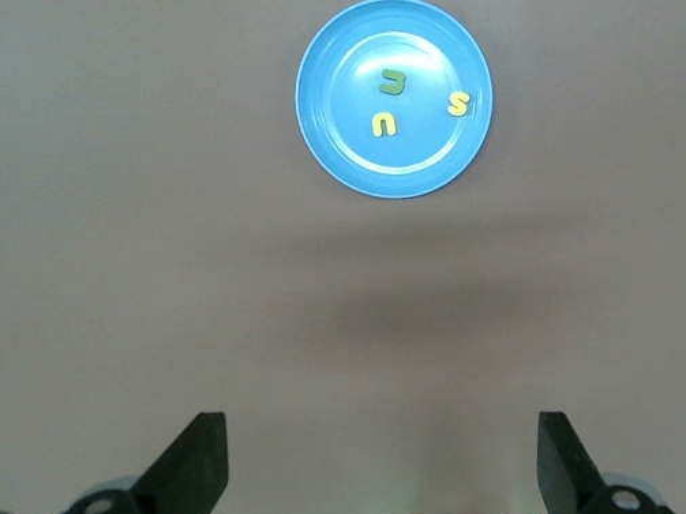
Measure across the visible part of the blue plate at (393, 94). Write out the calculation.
True size ≈ 19.6 cm
Edges: (296, 98), (491, 98)
Size in the image = 491 − 296 = 195 px
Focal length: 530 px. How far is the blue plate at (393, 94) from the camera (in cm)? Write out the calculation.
Depth = focal length × true size ÷ size in the image = 530 × 19.6 ÷ 195 = 53.3 cm
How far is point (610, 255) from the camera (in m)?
0.585
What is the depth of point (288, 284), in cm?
59.9
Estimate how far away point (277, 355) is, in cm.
61.9
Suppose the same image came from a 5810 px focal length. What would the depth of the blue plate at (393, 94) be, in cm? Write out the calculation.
Depth = focal length × true size ÷ size in the image = 5810 × 19.6 ÷ 195 = 584.0 cm
